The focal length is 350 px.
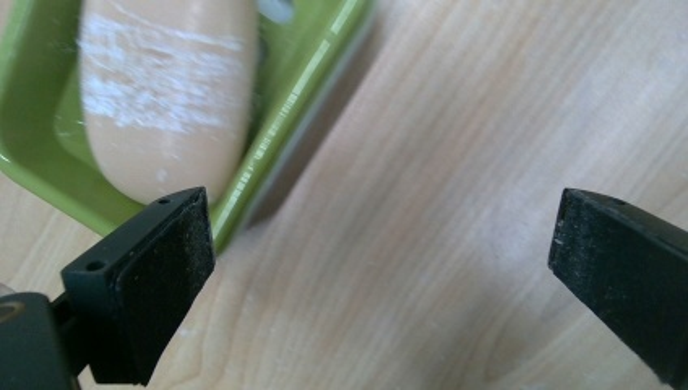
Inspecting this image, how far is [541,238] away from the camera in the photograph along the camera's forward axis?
145 mm

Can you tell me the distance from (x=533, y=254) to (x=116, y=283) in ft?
0.48

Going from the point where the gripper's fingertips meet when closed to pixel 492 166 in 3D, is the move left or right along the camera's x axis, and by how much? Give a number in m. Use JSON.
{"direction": "right", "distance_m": 0.049}

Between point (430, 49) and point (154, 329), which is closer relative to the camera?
point (154, 329)

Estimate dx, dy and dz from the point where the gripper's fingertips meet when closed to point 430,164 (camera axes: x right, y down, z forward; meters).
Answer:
(0.025, -0.020, 0.028)

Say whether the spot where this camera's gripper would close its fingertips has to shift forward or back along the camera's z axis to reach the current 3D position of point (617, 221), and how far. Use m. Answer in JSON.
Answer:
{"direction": "back", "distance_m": 0.041}

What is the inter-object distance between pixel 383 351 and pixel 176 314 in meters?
0.12

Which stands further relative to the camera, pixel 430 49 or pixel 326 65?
pixel 430 49

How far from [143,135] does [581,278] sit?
0.425ft

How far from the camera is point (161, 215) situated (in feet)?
0.24

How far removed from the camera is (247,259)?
160 mm

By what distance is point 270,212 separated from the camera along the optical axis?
15.3 cm

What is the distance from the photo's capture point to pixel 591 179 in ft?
0.45

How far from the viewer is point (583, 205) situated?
81mm

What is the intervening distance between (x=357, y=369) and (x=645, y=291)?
131mm

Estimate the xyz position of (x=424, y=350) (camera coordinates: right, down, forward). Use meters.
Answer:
(0.037, 0.072, 0.163)

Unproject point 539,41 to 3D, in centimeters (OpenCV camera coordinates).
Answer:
(7.1, -5.6, 12.8)

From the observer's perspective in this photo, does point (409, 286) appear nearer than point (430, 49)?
No

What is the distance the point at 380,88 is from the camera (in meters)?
0.14

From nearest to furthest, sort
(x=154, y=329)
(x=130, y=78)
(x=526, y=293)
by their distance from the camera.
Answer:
(x=154, y=329) < (x=130, y=78) < (x=526, y=293)

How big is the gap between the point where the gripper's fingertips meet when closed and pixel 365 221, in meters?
0.04

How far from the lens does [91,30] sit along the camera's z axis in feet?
0.34

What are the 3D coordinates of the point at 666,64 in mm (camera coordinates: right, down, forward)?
(116, -47, 126)

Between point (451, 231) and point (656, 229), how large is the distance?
0.08 m

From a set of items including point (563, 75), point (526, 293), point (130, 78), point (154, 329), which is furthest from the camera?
point (526, 293)

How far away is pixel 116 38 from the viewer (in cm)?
10.3

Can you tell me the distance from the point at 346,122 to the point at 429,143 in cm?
3.4
